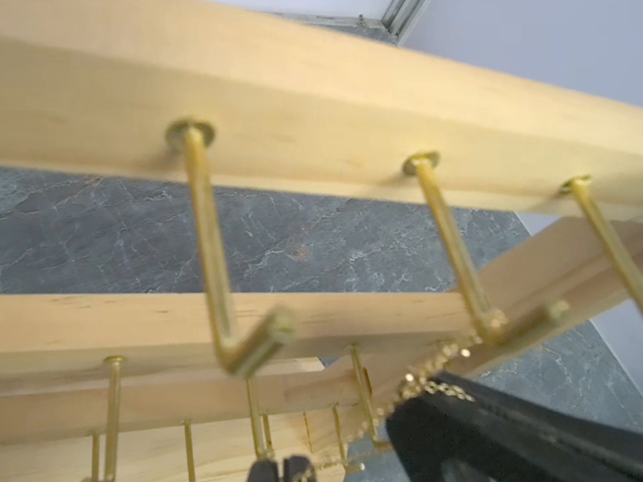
[INFO] point (430,187) distance from lens (cm): 8
[INFO] camera depth of the stand located at (247,109) (cm): 6
[INFO] point (627,476) distance from viewpoint (cm): 9
[INFO] nearer to lens (point (420,390) / point (284,454)): point (420,390)
[INFO] which nearer point (590,273) or point (600,113): point (600,113)
